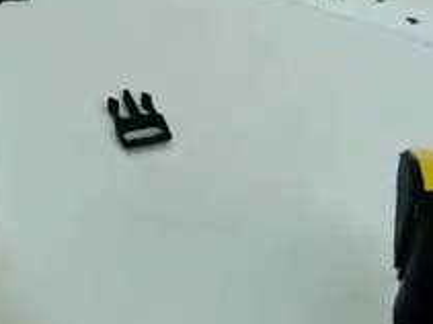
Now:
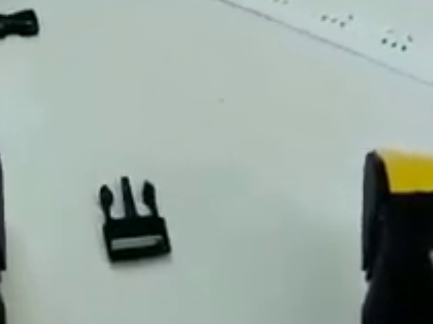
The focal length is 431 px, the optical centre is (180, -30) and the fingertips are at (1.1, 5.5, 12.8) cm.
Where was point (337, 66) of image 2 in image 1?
[298, 25]
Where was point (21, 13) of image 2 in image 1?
out of view
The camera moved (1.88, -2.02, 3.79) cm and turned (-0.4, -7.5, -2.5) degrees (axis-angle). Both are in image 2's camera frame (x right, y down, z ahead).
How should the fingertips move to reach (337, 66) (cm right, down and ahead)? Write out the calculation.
Match in image 1: (298, 25)
Lens distortion: too large to triangulate
Depth by eye ≈ 21.4 cm
Right of the camera ≈ 8.3 cm
Down from the camera ≈ 5.1 cm
From the fingertips = (right, down, depth) − fingertips = (8.3, 5.1, 21.4) − (1.1, 5.5, 12.8) = (7.2, -0.4, 8.6) cm
Would the fingertips close on that exact spot? no
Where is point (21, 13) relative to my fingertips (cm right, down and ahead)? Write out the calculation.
Match in image 1: out of view, so can't triangulate
Depth by eye ≈ 23.3 cm
Right of the camera ≈ -9.0 cm
Down from the camera ≈ 2.4 cm
From the fingertips = (right, down, depth) − fingertips = (-9.0, 2.4, 23.3) − (1.1, 5.5, 12.8) = (-10.1, -3.1, 10.5) cm
Would the fingertips close on that exact spot? no
